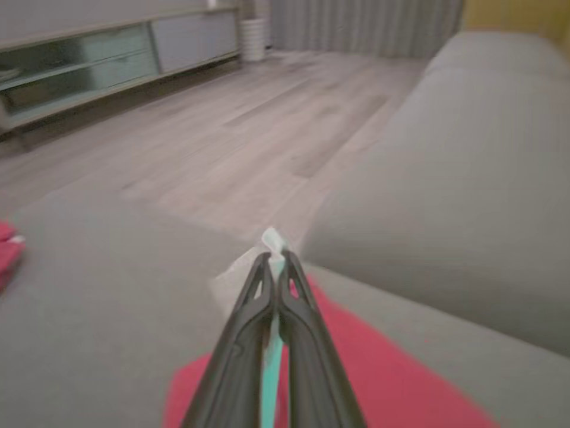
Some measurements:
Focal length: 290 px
farther item, the spot at pixel (x=458, y=276) vs the spot at pixel (x=252, y=38)	The spot at pixel (x=252, y=38).
farther item, the spot at pixel (x=81, y=227) vs the spot at pixel (x=303, y=93)	The spot at pixel (x=303, y=93).
farther item, the spot at pixel (x=548, y=375) vs the spot at pixel (x=485, y=71)	The spot at pixel (x=485, y=71).
point-to-point distance the spot at pixel (x=252, y=38)–the spot at pixel (x=548, y=375)	3317 mm.
lens-to-spot at pixel (x=88, y=376) distance	220 mm.
